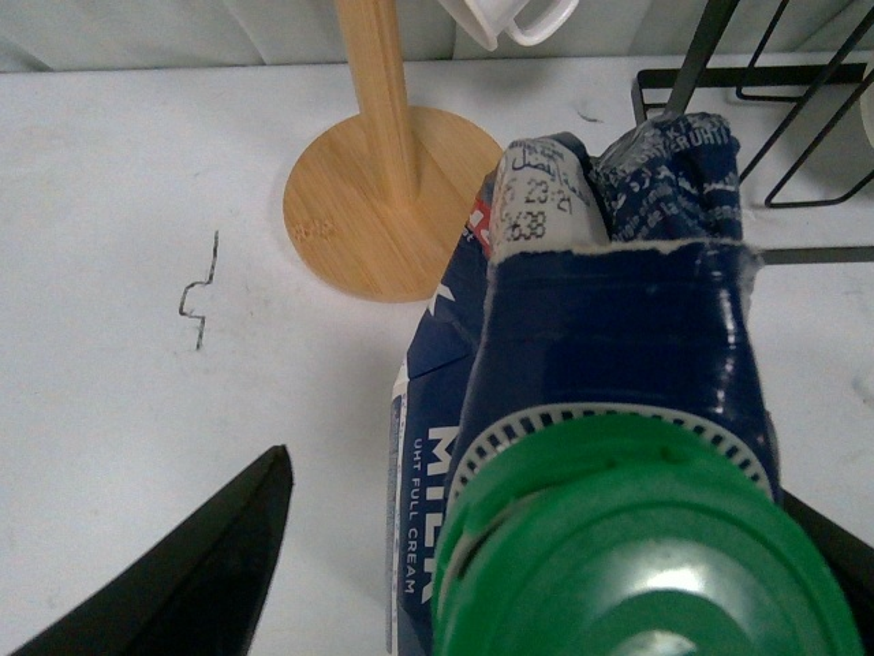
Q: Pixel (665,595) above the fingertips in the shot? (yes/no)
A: no
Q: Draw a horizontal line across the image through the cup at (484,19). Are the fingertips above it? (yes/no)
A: no
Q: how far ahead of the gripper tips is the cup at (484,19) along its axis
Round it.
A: 14 cm
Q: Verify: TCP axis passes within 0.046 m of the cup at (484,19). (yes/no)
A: no
